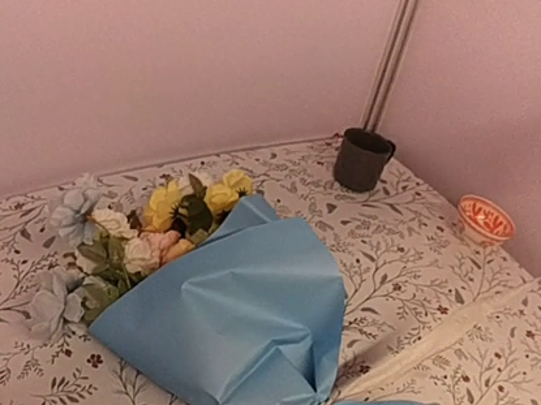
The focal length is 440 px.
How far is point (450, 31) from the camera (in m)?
0.742
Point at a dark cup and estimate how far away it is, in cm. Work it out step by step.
Location: (364, 154)
Endpoints: (339, 153), (382, 168)
Size in pixels = sqrt((382 - 339)**2 + (168 - 153)**2) = 46 px
True size ~ 8.0 cm
Distance = focal length * true size / size in pixels = 440 * 8.0 / 46 = 76.5 cm
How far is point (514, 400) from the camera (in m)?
0.492
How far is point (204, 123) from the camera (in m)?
0.743
